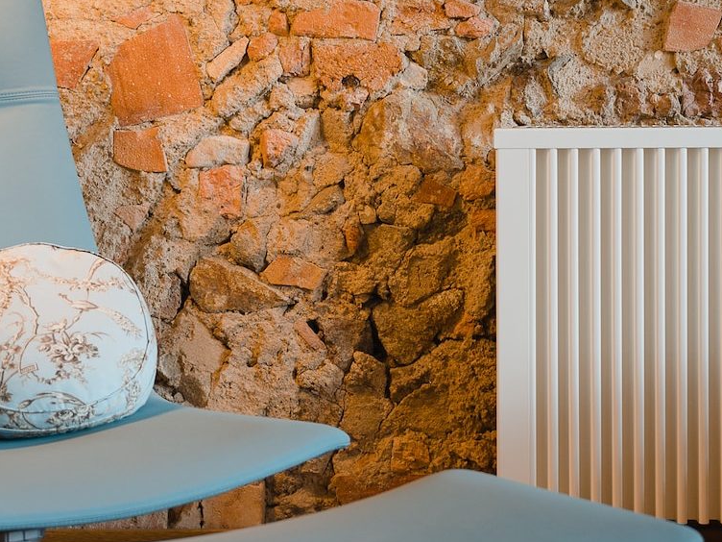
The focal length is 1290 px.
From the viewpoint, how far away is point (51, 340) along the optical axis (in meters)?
1.37

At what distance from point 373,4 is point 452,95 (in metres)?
0.19

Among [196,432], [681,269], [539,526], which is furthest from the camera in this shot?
[681,269]

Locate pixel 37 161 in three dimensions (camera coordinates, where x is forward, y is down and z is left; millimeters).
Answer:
(1573, -134, 396)

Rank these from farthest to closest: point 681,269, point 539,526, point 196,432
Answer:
point 681,269
point 196,432
point 539,526

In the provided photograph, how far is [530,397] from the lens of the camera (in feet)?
6.11

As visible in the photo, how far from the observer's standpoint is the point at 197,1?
2001mm

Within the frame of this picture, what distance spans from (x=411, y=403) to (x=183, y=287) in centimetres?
40

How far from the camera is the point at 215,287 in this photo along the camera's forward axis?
80.4 inches

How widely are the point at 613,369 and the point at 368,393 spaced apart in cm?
40

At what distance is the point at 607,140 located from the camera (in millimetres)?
1828

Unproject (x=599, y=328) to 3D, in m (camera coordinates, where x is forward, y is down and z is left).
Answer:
(1.87, 0.08, -0.35)

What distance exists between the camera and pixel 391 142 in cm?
201

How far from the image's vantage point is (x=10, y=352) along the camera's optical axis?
135cm

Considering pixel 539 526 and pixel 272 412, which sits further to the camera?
pixel 272 412

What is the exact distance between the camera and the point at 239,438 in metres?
1.28

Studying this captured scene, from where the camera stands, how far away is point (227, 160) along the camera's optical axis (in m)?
2.02

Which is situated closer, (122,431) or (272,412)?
(122,431)

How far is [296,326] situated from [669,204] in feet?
1.99

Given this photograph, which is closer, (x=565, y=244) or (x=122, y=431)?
(x=122, y=431)

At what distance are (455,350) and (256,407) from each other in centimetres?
33

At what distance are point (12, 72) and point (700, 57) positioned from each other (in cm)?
104

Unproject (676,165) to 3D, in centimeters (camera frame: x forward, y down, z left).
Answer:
(184, -15, -45)
